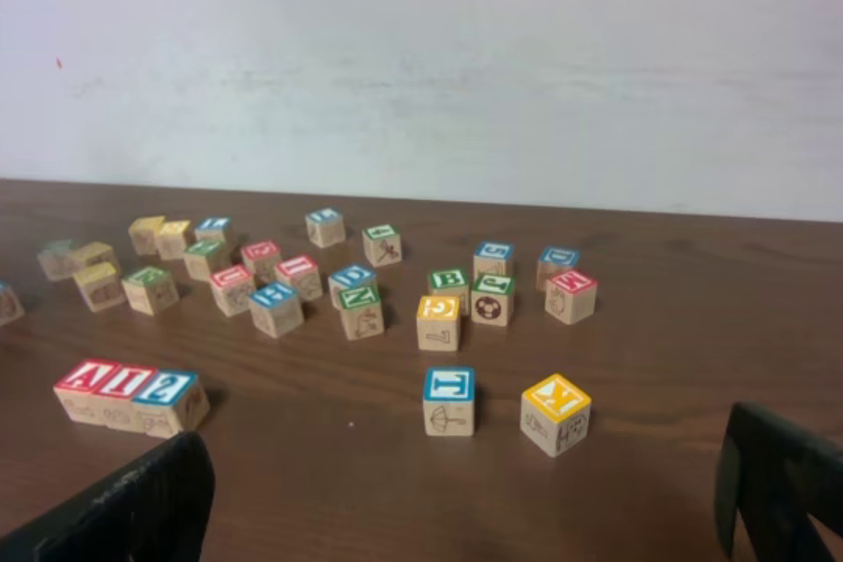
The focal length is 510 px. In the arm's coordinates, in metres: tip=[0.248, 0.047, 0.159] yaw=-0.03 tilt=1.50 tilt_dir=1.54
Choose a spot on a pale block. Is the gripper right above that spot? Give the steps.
Pale block: at (169, 403)
Going straight down, the gripper lands: below the picture
Error right in the picture ≈ -0.173 m
Error up in the picture ≈ 0.164 m
Picture right, in the arm's axes = (cos(yaw), sin(yaw)) = (cos(-0.03), sin(-0.03)) = (1.000, -0.030)
Picture up, in the arm's axes = (-sin(yaw), cos(yaw)) = (0.030, 1.000)
Move = error right · picture right + error up · picture up = -0.173 · (1.000, -0.030) + 0.164 · (0.030, 1.000) = (-0.168, 0.169) m
Goal = tip + move = (0.248, 0.047) + (-0.168, 0.169) = (0.080, 0.216) m
Distance to move = √((-0.168)² + 0.169²) = 0.238 m
Lined up (within 0.02 m)? 0.238 ≥ 0.02, so no
